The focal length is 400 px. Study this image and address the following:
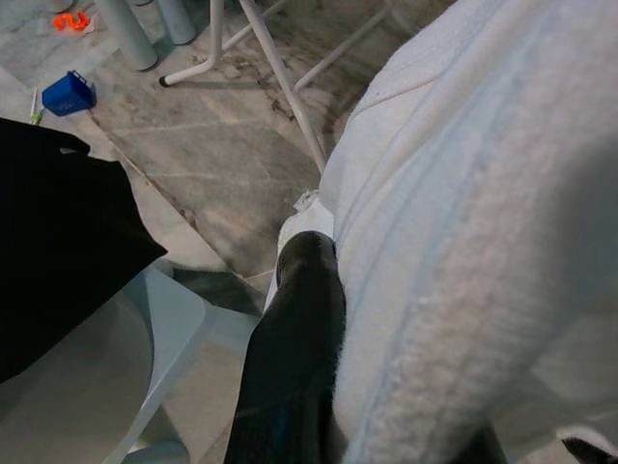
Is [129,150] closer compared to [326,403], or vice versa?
[326,403]

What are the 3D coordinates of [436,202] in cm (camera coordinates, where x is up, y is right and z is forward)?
(0.5, 2.1, 6.5)

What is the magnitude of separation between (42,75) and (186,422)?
1.00m

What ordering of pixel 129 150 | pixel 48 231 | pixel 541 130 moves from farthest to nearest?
pixel 129 150 → pixel 48 231 → pixel 541 130

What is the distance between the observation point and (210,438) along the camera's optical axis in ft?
2.29

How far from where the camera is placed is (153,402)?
1.573 feet

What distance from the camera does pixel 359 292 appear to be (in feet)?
0.23

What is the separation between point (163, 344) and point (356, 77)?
77.1 cm

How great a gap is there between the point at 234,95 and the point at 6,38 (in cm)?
75.3

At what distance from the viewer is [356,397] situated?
0.210 ft

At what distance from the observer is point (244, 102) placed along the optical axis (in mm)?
970

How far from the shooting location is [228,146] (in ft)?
3.04

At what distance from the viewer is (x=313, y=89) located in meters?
0.97

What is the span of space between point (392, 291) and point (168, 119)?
1023 millimetres

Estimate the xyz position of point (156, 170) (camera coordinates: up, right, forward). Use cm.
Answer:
(14.3, -36.6, 91.9)

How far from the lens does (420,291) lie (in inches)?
2.43

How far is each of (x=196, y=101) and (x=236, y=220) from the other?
356mm

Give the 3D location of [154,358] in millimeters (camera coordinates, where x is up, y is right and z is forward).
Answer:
(-158, -197, 485)

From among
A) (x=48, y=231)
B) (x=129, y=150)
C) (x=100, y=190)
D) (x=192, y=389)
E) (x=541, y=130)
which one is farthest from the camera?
(x=129, y=150)

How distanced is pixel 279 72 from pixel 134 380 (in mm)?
593

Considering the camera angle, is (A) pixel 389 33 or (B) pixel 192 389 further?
(A) pixel 389 33

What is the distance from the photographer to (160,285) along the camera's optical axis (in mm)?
525

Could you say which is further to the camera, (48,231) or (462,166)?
(48,231)
